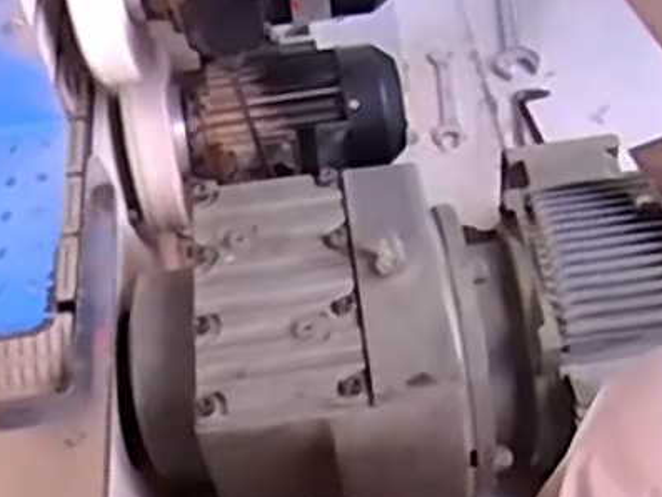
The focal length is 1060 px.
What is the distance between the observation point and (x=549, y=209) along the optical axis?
33.85 inches

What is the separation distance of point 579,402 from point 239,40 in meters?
0.385

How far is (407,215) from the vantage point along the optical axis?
840 mm

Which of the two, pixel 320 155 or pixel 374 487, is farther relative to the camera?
pixel 320 155

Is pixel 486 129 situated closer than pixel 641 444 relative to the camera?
No

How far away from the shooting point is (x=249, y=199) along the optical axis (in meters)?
0.874

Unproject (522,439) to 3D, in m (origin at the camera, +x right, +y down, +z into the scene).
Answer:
(0.160, 0.160, 0.877)

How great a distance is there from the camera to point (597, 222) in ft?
2.735

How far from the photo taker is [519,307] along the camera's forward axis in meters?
0.831

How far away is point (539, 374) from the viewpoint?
2.670 ft

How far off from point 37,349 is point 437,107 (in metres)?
0.759

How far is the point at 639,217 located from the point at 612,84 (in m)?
0.612

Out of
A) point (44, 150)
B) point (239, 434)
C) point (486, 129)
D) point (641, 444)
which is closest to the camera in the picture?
point (641, 444)

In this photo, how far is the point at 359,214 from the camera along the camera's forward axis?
0.855 metres

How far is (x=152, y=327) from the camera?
0.853m

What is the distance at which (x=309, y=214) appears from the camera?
868mm

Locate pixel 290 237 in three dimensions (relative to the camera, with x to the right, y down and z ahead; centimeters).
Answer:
(-3.1, -0.8, 85.8)

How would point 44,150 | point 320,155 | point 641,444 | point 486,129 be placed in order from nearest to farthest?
point 641,444 → point 44,150 → point 320,155 → point 486,129

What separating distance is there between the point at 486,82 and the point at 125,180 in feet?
2.123

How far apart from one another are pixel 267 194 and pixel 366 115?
0.166 meters

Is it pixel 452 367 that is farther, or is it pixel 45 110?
pixel 45 110

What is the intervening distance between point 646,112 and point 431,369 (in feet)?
2.487

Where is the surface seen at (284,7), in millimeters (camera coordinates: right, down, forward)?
(-36, -192, 861)
